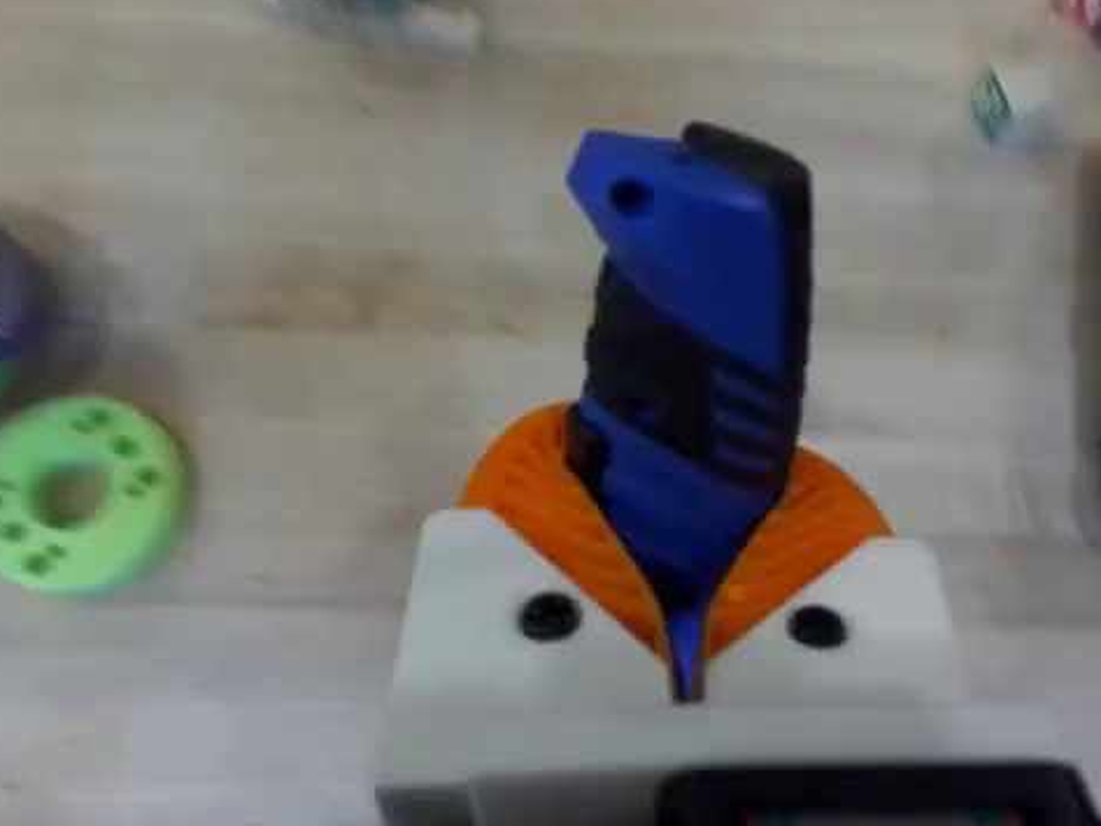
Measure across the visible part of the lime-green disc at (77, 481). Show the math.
Actual size ~ 9.1 cm
Edges: (77, 399), (77, 594)
Size in the image = 594 - 399 = 195 px
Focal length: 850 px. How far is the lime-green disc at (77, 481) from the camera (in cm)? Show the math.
Distance from the camera = focal length * actual size / size in the image = 850 * 9.1 / 195 = 39.7 cm
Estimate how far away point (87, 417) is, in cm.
39.9
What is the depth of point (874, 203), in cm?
50.2
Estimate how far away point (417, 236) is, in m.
0.467
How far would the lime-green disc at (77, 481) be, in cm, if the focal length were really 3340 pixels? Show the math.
Distance from the camera = focal length * actual size / size in the image = 3340 * 9.1 / 195 = 155.9 cm
